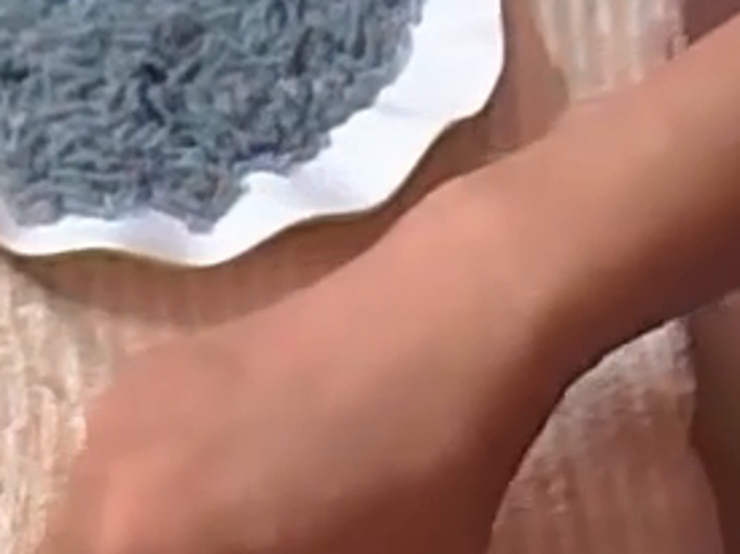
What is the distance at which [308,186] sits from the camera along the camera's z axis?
16.94 inches

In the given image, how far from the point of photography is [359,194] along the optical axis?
0.428 metres

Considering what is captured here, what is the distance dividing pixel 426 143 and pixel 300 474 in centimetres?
15.3

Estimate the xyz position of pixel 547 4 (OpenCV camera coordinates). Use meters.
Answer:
(0.054, -0.082, 0.493)

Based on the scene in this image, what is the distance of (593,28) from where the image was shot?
0.487m

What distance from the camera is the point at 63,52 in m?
0.461

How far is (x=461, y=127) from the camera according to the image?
44.3cm

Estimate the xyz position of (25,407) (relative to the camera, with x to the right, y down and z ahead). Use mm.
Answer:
(-88, 34, 413)

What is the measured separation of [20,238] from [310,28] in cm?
10.6

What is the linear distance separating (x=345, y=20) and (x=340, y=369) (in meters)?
0.172

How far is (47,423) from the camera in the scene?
16.18 inches

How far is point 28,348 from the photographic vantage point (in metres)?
0.418

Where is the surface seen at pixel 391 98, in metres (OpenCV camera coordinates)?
(0.006, -0.049, 0.451)

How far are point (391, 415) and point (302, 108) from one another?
0.153 meters

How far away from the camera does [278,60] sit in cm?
46.3

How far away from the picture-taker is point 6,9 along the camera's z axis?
1.540 feet

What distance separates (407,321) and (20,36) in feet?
0.603

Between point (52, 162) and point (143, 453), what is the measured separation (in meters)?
0.140
